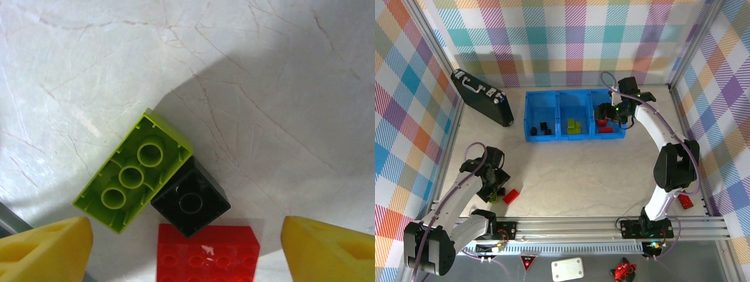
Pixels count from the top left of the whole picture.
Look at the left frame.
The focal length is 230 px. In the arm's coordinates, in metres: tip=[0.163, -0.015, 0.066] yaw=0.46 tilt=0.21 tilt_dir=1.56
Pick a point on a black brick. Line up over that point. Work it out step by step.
Black brick: pixel (190, 203)
Where the gripper would land: (179, 192)
Gap right in the picture ≈ 0.006 m
Gap up in the picture ≈ -0.006 m
Picture right, in the arm's axes = (cos(yaw), sin(yaw)) = (cos(0.46), sin(0.46)) = (0.896, 0.444)
Picture up, in the arm's axes = (-sin(yaw), cos(yaw)) = (-0.444, 0.896)
Move = gap right · picture right + gap up · picture up = 0.006 · (0.896, 0.444) + (-0.006) · (-0.444, 0.896) = (0.008, -0.003) m
Goal = tip + move = (0.163, -0.015) + (0.008, -0.003) = (0.171, -0.018) m
Distance to move = √(0.008² + (-0.003)²) = 0.009 m
Lined up to begin with (within 0.02 m)? 0.009 < 0.02, so yes
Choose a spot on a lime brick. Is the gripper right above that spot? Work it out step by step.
Lime brick: pixel (133, 172)
Where the gripper would land: (179, 192)
Gap right in the picture ≈ -0.025 m
Gap up in the picture ≈ 0.009 m
Picture right, in the arm's axes = (cos(yaw), sin(yaw)) = (cos(0.46), sin(0.46)) = (0.896, 0.444)
Picture up, in the arm's axes = (-sin(yaw), cos(yaw)) = (-0.444, 0.896)
Move = gap right · picture right + gap up · picture up = -0.025 · (0.896, 0.444) + 0.009 · (-0.444, 0.896) = (-0.026, -0.003) m
Goal = tip + move = (0.163, -0.015) + (-0.026, -0.003) = (0.137, -0.018) m
Distance to move = √((-0.026)² + (-0.003)²) = 0.026 m
Lined up (within 0.02 m)? 0.026 ≥ 0.02, so no
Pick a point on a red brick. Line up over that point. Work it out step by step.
Red brick: pixel (208, 259)
Where the gripper would land: (179, 192)
Gap right in the picture ≈ 0.017 m
Gap up in the picture ≈ -0.046 m
Picture right, in the arm's axes = (cos(yaw), sin(yaw)) = (cos(0.46), sin(0.46)) = (0.896, 0.444)
Picture up, in the arm's axes = (-sin(yaw), cos(yaw)) = (-0.444, 0.896)
Move = gap right · picture right + gap up · picture up = 0.017 · (0.896, 0.444) + (-0.046) · (-0.444, 0.896) = (0.036, -0.034) m
Goal = tip + move = (0.163, -0.015) + (0.036, -0.034) = (0.199, -0.049) m
Distance to move = √(0.036² + (-0.034)²) = 0.050 m
Lined up to begin with (within 0.02 m)? 0.050 ≥ 0.02, so no
